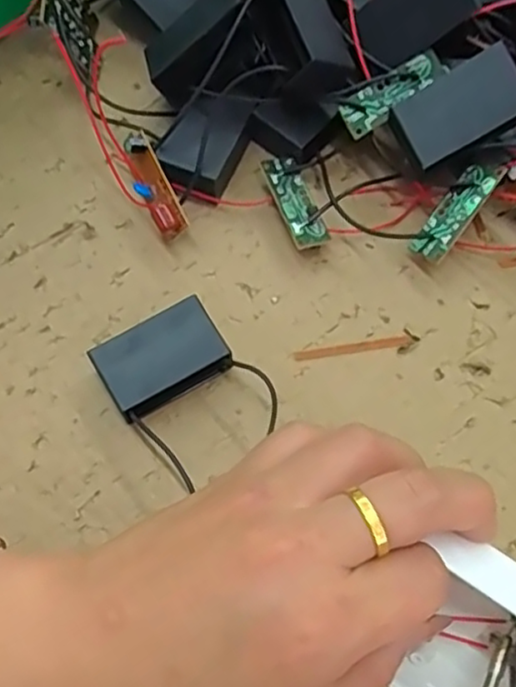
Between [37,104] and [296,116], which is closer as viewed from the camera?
[296,116]

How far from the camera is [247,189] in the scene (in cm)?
29.6

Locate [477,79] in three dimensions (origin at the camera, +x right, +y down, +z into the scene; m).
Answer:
(0.083, -0.100, 0.262)

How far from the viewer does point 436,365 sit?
10.31 inches

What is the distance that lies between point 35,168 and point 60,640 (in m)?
0.212

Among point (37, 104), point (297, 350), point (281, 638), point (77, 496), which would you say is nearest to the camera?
point (281, 638)

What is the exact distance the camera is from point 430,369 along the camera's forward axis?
26.1 centimetres

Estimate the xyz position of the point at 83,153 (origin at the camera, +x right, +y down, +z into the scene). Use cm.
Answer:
(-7.9, -8.5, 30.5)

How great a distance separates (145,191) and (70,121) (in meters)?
0.065

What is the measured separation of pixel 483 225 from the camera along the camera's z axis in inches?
11.22

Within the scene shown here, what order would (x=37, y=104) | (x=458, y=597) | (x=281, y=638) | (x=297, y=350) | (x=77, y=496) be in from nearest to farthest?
(x=281, y=638) → (x=458, y=597) → (x=77, y=496) → (x=297, y=350) → (x=37, y=104)

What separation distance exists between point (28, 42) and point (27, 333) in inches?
5.84

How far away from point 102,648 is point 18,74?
10.61 inches

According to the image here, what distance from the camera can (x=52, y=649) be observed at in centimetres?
16.7

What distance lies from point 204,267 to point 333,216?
5.8 centimetres

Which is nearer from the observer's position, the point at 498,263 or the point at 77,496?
the point at 77,496

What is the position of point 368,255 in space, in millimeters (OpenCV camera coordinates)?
(47, -37, 283)

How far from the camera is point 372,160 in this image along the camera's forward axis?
0.301 m

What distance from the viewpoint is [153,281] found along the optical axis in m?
0.278

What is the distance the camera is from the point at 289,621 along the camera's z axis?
152mm

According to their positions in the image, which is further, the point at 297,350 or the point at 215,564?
the point at 297,350

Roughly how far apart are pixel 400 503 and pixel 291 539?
29mm

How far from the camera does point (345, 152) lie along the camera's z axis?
30.0 cm
